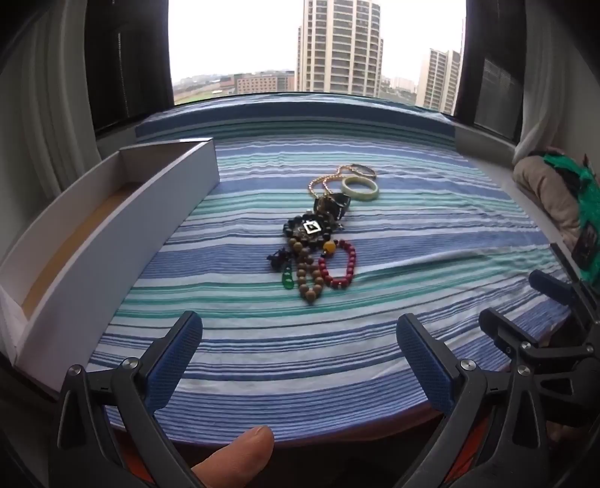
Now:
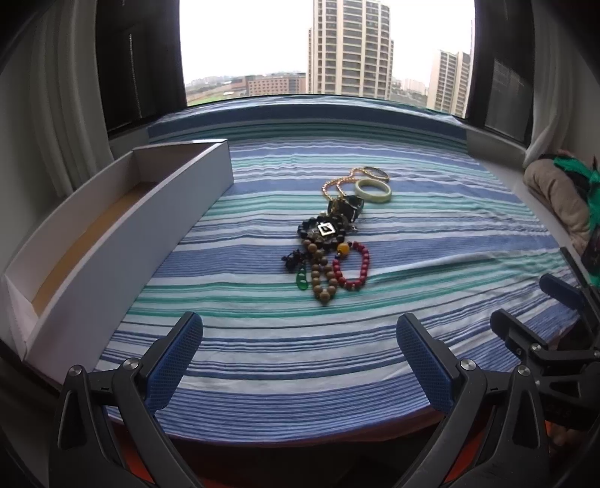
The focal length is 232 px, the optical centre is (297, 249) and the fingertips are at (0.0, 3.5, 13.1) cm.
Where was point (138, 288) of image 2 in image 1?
[125, 289]
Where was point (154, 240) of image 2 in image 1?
[140, 239]
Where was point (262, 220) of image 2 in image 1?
[248, 219]
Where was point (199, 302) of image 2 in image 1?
[186, 303]
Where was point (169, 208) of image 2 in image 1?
[154, 208]
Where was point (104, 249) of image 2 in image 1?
[90, 250]
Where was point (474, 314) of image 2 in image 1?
[464, 311]
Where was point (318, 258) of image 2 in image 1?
[304, 257]
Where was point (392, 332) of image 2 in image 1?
[379, 331]
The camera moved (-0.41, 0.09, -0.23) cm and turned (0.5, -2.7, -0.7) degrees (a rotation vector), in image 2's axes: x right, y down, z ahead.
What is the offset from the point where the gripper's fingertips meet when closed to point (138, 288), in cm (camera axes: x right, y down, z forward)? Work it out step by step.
Same point in image 1: (125, 289)
Lens distortion: too large to triangulate
Depth by eye ≈ 25.9 cm
Right of the camera ≈ -21.7 cm
Down from the camera ≈ 5.2 cm
Offset = (right, down, depth) - fingertips = (-21.7, 5.2, 25.9) - (0.0, 3.5, 13.1) = (-21.7, 1.7, 12.8) cm
Between the fingers? no
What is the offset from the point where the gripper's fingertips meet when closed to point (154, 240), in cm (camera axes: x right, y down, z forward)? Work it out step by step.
Same point in image 1: (140, 239)
Lens distortion: too large to triangulate
Depth by eye ≈ 28.0 cm
Right of the camera ≈ -20.0 cm
Down from the camera ≈ -1.3 cm
Offset = (right, down, depth) - fingertips = (-20.0, -1.3, 28.0) - (0.0, 3.5, 13.1) = (-20.0, -4.8, 14.9) cm
Between the fingers? no
